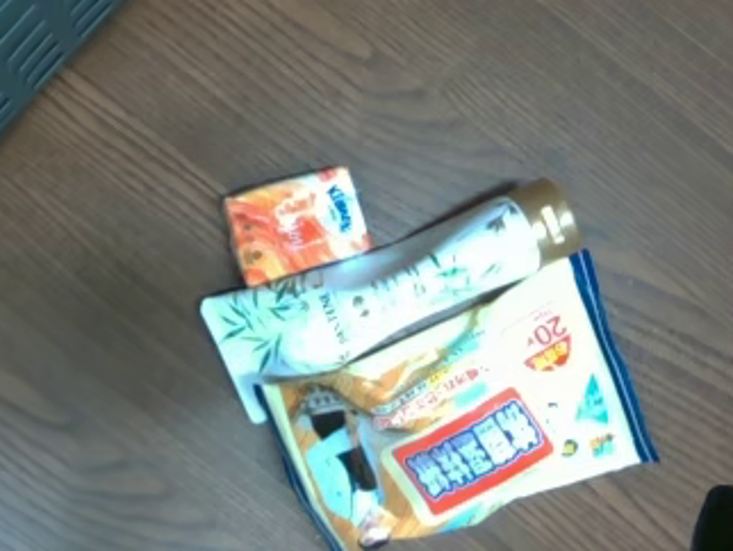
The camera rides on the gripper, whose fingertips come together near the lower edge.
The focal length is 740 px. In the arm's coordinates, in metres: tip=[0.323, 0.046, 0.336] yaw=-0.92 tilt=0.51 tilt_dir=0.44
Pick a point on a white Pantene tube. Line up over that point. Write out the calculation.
White Pantene tube: at (297, 324)
Spot straight below the gripper: (223, 346)
Error right in the picture ≈ 0.040 m
Error up in the picture ≈ 0.014 m
Picture right, in the arm's axes = (cos(yaw), sin(yaw)) = (cos(-0.92), sin(-0.92)) = (0.606, -0.796)
Picture up, in the arm's axes = (-sin(yaw), cos(yaw)) = (0.796, 0.606)
Move = error right * picture right + error up * picture up = 0.040 * (0.606, -0.796) + 0.014 * (0.796, 0.606) = (0.035, -0.023) m
New position = tip + move = (0.323, 0.046) + (0.035, -0.023) = (0.358, 0.023) m
Length of the move = sqrt(0.035^2 + (-0.023)^2) = 0.042 m
Lined up to begin with (within 0.02 m)? 0.042 >= 0.02, so no
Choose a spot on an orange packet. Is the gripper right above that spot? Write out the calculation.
Orange packet: at (297, 219)
Spot straight below the gripper: (223, 346)
Error right in the picture ≈ 0.040 m
Error up in the picture ≈ 0.073 m
Picture right, in the arm's axes = (cos(yaw), sin(yaw)) = (cos(-0.92), sin(-0.92)) = (0.606, -0.796)
Picture up, in the arm's axes = (-sin(yaw), cos(yaw)) = (0.796, 0.606)
Move = error right * picture right + error up * picture up = 0.040 * (0.606, -0.796) + 0.073 * (0.796, 0.606) = (0.082, 0.012) m
New position = tip + move = (0.323, 0.046) + (0.082, 0.012) = (0.405, 0.058) m
Length of the move = sqrt(0.082^2 + 0.012^2) = 0.083 m
Lined up (within 0.02 m)? 0.083 >= 0.02, so no
